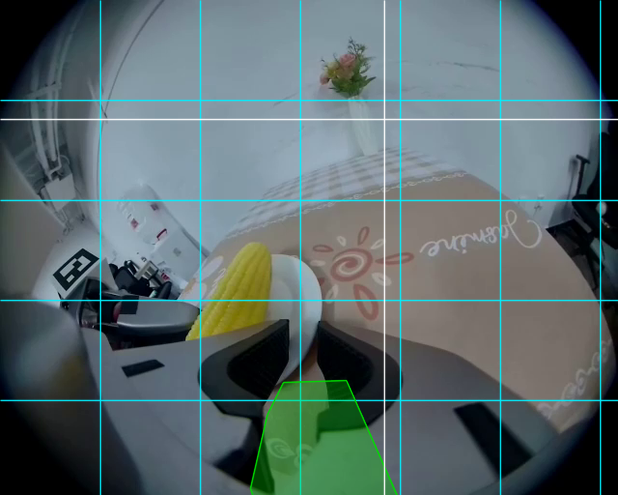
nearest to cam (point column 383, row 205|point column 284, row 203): point column 383, row 205
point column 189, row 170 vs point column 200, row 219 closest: point column 189, row 170
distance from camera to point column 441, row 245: 11.4cm
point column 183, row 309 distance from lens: 10.4cm
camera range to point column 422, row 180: 21.0cm
